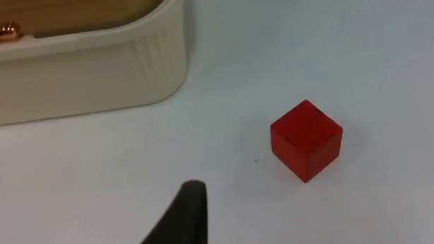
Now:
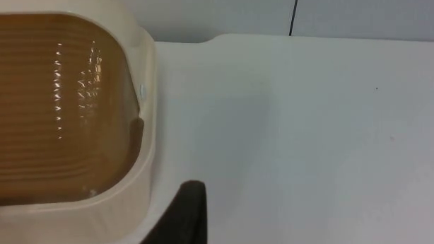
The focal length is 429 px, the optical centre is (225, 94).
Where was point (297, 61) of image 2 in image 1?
out of view
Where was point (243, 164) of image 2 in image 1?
[277, 33]
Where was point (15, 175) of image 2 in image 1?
[54, 3]
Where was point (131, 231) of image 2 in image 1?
[172, 94]
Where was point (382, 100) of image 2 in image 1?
out of view
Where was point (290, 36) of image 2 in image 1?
out of view
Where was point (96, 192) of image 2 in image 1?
[131, 19]
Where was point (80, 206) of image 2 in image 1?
[117, 31]
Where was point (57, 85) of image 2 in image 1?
out of view
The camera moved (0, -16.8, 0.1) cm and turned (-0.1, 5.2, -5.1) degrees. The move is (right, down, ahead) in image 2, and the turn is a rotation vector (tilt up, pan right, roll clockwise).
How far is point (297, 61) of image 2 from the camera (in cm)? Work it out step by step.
In image 1: out of view, so can't triangulate
Depth ≈ 69.0 cm
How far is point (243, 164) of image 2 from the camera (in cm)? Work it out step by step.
In image 1: (277, 33)
Lens distortion: small
With the camera's turn undone = (277, 33) rotated by (0.1, -5.2, 5.1) degrees = (243, 36)
Disparity in y = 36 − 164 = -128 px
Pixels from centre = 36 − 94 = -58 px
Depth = (focal length × move down − pixels from centre × move ahead) ÷ disparity = (429 × (-16.8) − (-58) × 0.1) ÷ (-128) = (-7207.2 − (-5.8)) ÷ (-128) = -7201.4 ÷ (-128) = 56.3 cm
